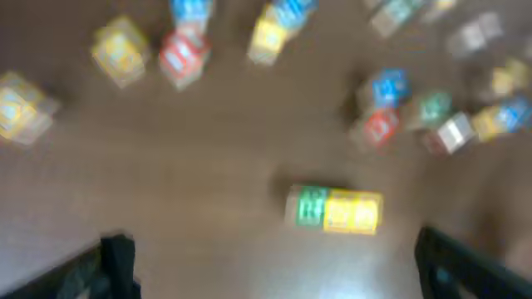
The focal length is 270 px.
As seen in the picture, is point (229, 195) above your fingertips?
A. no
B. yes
B.
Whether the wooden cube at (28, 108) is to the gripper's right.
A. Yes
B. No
B.
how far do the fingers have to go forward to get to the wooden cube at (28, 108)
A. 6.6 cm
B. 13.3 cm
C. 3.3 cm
B.
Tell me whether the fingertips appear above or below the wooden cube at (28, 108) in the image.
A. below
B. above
A.
